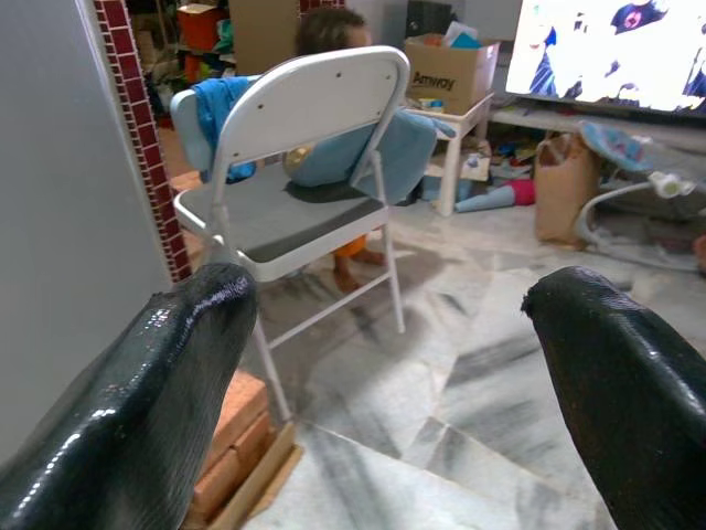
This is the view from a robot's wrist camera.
Query: Find the depth of the spot at (641,400). Measure in cm. Leave out the unit.
Result: 6.5
Query: Along the viewing direction, how far away is the spot at (269,337)? Measure in cm. Leave out the unit.
Result: 123.2
Query: Check: the spot at (289,398) nearer than 190 centimeters to camera?
Result: yes
Query: the depth at the spot at (418,377)? Measure in cm. Leave out the unit.
Result: 111.0
Query: Which one is deeper in the image, the spot at (501,385) or the spot at (92,104)?
Result: spot at (501,385)
Query: Calculate the distance from the spot at (289,398) to the spot at (418,377). Measure in cm. Leave out the unit.
Result: 31.9
Query: How far away does the spot at (446,498) sit from the point where this was shot? Measure in cm. Leave out the unit.
Result: 86.4
